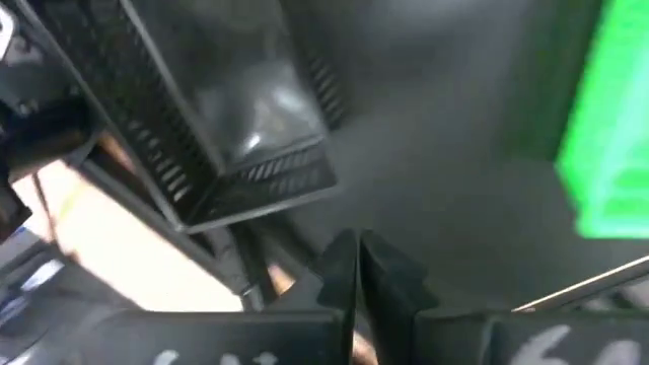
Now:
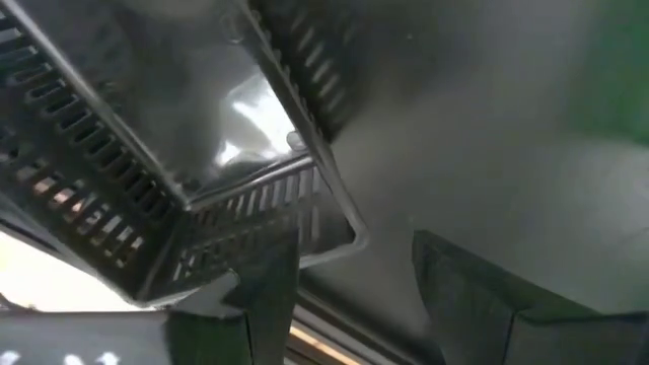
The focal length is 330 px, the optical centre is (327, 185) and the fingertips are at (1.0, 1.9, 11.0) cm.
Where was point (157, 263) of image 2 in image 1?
[198, 204]
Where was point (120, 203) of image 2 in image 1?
[180, 160]
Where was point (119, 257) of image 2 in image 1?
[176, 193]
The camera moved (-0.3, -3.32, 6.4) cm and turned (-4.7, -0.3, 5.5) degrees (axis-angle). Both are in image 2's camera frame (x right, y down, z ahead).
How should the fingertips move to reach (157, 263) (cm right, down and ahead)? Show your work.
Same point in image 1: (198, 204)
Lens distortion: small
Corrected for the turn = (198, 204) rotated by (4.7, 0.3, -5.5) degrees = (201, 189)
Parallax in y = 189 - 263 = -74 px
Pixels from centre = 189 - 185 = 4 px
Depth = (focal length × move down - pixels from centre × move ahead) / parallax = (330 × (-3.32) - 4 × 6.4) / (-74) = (-1095.6 - 25.6) / (-74) = -1121.2 / (-74) = 15.2 cm
Right of the camera = (x - centre x) × depth / focal length = (157 - 327) × 15.2 / 330 = -7.8 cm
Down from the camera = (y - centre y) × depth / focal length = (263 - 185) × 15.2 / 330 = 3.6 cm
From the fingertips = (right, down, depth) - fingertips = (-7.8, 3.6, 15.2) - (1.0, 1.9, 11.0) = (-8.8, 1.7, 4.2) cm
If I closed now, would that point be between the fingertips? no
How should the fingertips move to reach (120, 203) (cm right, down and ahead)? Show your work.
Same point in image 1: (180, 160)
Lens distortion: small
Corrected for the turn = (180, 160) rotated by (4.7, 0.3, -5.5) degrees = (178, 147)
Parallax in x = 178 - 120 = 58 px
Pixels from centre = 178 - 327 = -149 px
Depth = (focal length × move right - pixels from centre × move ahead) / parallax = (330 × (-0.3) - (-149) × 6.4) / 58 = (-99 - (-953.6)) / 58 = 854.6 / 58 = 14.7 cm
Right of the camera = (x - centre x) × depth / focal length = (120 - 327) × 14.7 / 330 = -9.2 cm
Down from the camera = (y - centre y) × depth / focal length = (203 - 185) × 14.7 / 330 = 0.8 cm
From the fingertips = (right, down, depth) - fingertips = (-9.2, 0.8, 14.7) - (1.0, 1.9, 11.0) = (-10.2, -1.1, 3.7) cm
If I closed now, would that point be between the fingertips? no
